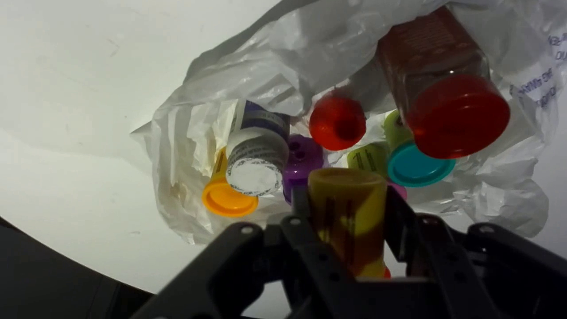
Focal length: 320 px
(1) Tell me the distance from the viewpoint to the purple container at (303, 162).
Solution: Roughly 27.8cm from the viewpoint.
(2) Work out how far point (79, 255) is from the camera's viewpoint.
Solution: 49.8cm or so.
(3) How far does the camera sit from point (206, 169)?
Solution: I'd estimate 31.5cm.
